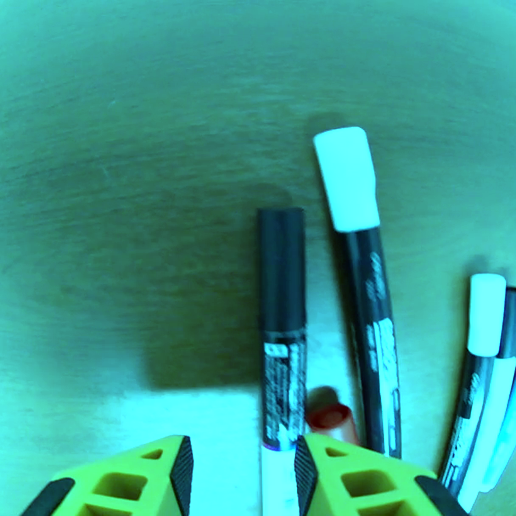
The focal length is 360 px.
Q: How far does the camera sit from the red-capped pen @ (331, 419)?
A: 118 millimetres.
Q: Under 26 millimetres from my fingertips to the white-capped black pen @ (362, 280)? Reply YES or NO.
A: NO.
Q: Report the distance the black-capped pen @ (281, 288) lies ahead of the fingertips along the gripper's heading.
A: 34 millimetres.
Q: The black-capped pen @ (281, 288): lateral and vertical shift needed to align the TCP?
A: 8 millimetres right / 30 millimetres up.
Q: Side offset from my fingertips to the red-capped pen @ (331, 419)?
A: 28 millimetres right.
